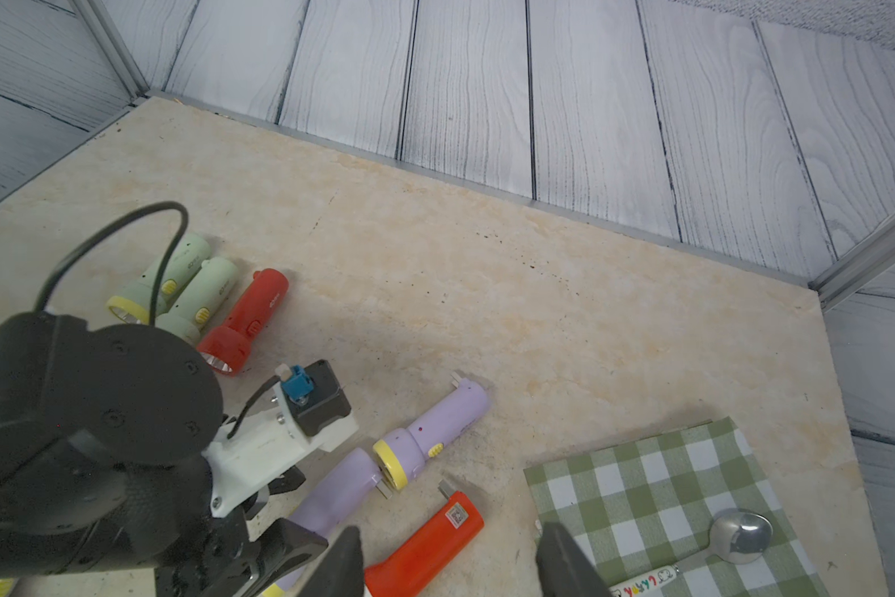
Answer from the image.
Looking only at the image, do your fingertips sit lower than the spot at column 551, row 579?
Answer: no
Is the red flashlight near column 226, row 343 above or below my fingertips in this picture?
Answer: above
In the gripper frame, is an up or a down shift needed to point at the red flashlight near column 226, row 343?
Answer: down
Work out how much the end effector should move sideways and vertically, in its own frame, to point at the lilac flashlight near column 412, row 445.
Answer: left by 4.2 cm / down by 16.2 cm
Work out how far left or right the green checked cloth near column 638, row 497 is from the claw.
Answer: right by 16.6 cm
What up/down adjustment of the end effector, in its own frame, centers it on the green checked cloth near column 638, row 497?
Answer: down by 20.9 cm
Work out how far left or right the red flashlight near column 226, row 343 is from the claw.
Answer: left by 23.6 cm
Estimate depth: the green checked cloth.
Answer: approx. 35.1 cm
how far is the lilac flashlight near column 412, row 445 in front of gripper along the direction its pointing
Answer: approx. 19.5 cm
